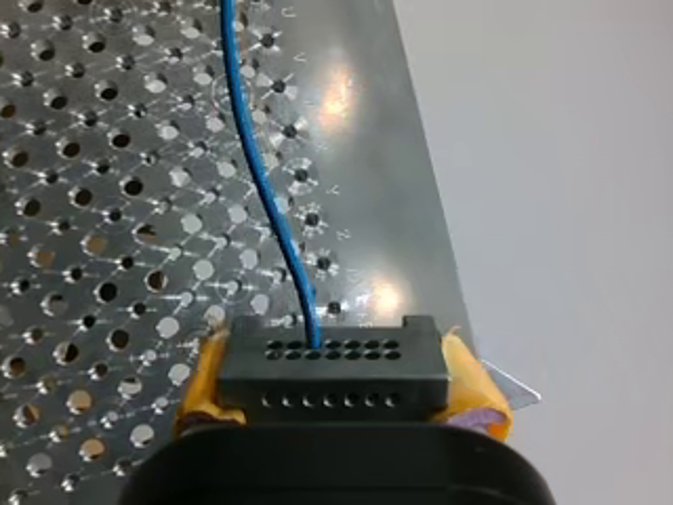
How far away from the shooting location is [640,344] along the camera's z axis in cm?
33.3

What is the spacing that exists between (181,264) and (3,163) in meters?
0.08

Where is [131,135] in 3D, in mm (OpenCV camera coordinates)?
(-84, -48, 260)

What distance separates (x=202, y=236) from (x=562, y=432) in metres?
0.20

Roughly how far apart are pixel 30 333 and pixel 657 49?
13.06 inches

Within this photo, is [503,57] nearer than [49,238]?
No

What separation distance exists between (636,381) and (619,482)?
0.172 ft

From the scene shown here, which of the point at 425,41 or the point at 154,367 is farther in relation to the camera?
the point at 425,41

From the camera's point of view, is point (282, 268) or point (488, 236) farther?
point (488, 236)

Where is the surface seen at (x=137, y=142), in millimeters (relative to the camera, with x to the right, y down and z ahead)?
(-82, -45, 261)

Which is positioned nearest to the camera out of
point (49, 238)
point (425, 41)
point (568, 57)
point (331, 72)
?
point (49, 238)

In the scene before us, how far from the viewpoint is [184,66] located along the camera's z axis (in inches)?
10.52

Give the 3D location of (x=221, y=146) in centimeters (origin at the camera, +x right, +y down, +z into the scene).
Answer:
(-4.9, -4.5, 26.9)

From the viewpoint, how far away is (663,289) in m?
0.34

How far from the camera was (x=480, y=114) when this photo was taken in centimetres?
31.2

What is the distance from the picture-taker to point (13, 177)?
0.816 feet

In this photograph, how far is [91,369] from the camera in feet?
0.82

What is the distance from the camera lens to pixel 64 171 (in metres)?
0.25

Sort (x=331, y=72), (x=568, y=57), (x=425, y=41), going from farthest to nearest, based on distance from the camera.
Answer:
1. (x=568, y=57)
2. (x=425, y=41)
3. (x=331, y=72)

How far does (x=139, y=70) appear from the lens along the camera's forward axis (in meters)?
0.26

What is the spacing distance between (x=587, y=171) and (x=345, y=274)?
0.464 feet

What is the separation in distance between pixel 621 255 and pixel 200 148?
0.22 m

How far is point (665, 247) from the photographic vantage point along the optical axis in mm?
338
